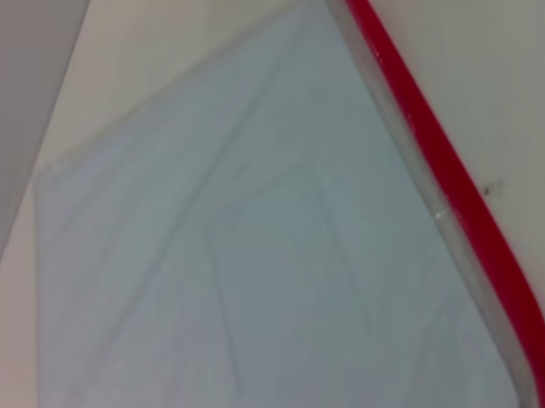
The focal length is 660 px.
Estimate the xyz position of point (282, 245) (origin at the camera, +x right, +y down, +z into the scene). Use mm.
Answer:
(4, 18, 287)

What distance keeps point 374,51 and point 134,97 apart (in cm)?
16.7

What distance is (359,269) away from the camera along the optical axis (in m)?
0.258

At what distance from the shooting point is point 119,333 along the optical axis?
0.318m

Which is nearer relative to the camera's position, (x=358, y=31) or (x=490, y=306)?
(x=490, y=306)

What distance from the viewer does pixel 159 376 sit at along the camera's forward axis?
0.952 feet

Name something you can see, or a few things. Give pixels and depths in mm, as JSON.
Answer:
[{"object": "bag", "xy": [262, 270], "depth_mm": 286}, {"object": "zipper", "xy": [448, 188], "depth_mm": 253}]

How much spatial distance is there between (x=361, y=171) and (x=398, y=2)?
94mm

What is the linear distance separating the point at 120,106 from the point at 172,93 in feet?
0.148

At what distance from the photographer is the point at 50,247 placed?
0.387 meters

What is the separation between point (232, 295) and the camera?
289 mm

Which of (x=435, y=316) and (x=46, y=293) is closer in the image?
(x=435, y=316)

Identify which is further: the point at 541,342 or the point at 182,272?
the point at 182,272

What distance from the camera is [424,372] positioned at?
8.82 inches

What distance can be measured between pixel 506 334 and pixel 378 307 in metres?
0.048

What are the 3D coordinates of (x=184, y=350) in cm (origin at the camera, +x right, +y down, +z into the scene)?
(-3.8, 6.4, 28.9)

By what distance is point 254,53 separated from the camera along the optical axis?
36.4 cm

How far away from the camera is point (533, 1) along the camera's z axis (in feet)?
0.902
